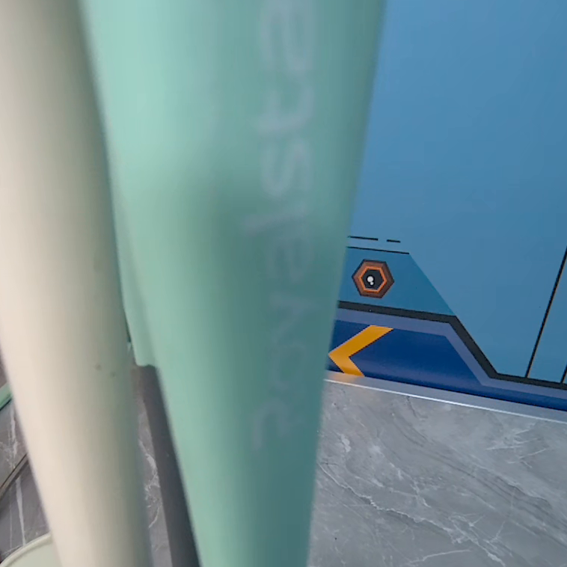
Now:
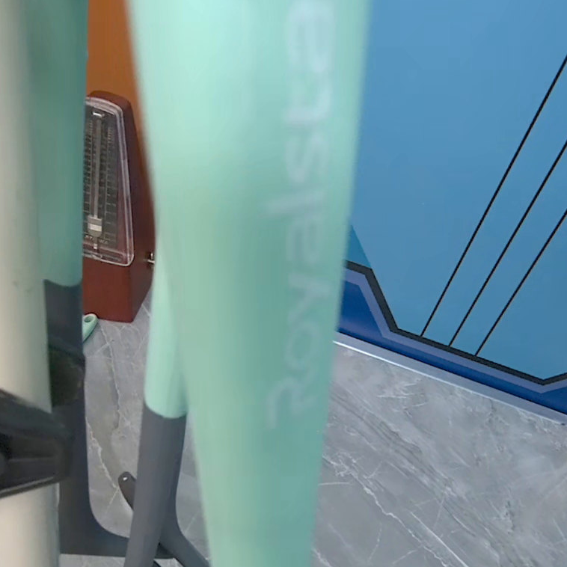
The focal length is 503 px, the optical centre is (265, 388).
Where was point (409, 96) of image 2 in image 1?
[464, 137]
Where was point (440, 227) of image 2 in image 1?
[525, 258]
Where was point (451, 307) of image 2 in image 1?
[555, 339]
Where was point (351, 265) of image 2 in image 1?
[429, 315]
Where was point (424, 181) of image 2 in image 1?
[497, 216]
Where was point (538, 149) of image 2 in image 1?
out of view
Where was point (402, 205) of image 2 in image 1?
[477, 245]
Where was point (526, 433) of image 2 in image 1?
out of view
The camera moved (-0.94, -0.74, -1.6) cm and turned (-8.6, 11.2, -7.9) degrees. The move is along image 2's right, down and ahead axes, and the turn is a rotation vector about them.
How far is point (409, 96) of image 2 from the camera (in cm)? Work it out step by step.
In image 1: (464, 137)
Lens distortion: small, but non-square pixels can throw off triangulation
Depth ~ 48.9 cm
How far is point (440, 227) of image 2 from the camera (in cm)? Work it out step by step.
In image 1: (525, 258)
Lens distortion: small, but non-square pixels can throw off triangulation
Depth ~ 55.8 cm
